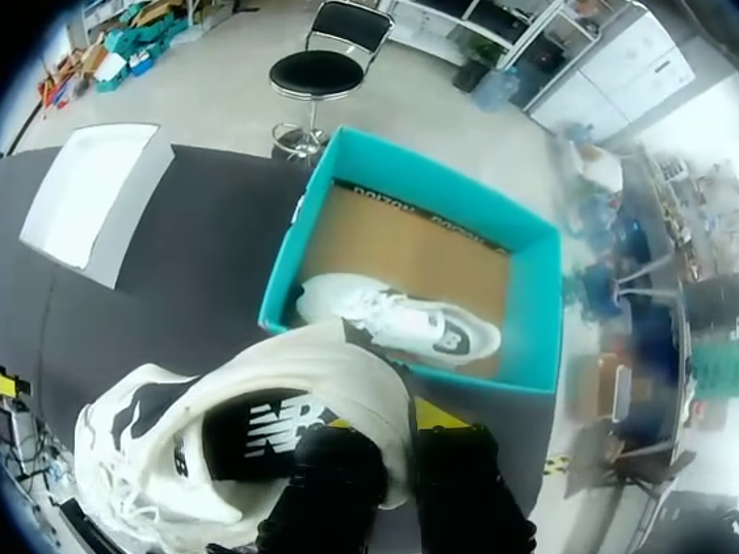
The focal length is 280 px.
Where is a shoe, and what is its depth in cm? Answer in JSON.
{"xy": [432, 330], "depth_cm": 35.8}
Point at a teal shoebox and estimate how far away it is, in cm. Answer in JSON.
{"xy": [362, 159], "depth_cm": 38.8}
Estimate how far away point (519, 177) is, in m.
1.83
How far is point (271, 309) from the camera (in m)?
0.28
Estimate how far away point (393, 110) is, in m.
1.55
